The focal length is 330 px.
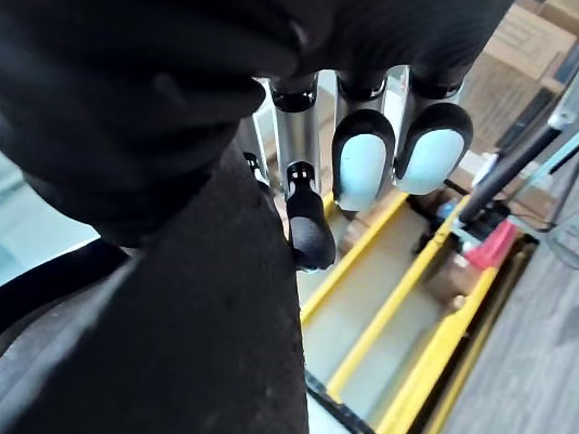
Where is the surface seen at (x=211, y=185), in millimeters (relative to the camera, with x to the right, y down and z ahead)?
(-18, -7, 77)

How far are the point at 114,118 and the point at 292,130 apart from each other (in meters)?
0.070

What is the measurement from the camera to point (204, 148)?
2.68 inches

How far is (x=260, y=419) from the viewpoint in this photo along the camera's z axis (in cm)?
6.9

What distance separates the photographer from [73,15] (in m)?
0.038

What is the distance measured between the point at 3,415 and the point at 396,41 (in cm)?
9.2

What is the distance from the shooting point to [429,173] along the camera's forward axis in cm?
10.7

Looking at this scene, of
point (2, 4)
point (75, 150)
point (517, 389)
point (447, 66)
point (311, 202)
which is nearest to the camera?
point (2, 4)

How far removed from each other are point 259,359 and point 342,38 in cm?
6.8

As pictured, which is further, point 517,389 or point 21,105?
point 517,389

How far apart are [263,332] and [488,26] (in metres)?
0.082

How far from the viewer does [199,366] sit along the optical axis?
5.9cm

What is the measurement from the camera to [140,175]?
6.6 centimetres

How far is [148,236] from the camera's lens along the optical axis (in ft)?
0.233

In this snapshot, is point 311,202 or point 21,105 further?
point 311,202

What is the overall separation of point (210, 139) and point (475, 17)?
57 mm

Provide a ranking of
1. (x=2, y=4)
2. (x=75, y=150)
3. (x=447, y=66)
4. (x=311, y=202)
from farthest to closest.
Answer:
(x=311, y=202), (x=447, y=66), (x=75, y=150), (x=2, y=4)

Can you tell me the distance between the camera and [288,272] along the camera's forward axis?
10.1 cm

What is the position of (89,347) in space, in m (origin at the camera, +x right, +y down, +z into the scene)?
(-0.033, 0.021, 0.053)

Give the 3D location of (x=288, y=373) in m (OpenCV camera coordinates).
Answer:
(0.000, 0.039, 0.079)

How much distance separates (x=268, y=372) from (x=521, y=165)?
142.0 centimetres

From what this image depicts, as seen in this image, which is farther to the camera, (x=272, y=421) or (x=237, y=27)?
(x=272, y=421)

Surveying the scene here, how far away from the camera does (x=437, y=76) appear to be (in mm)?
84
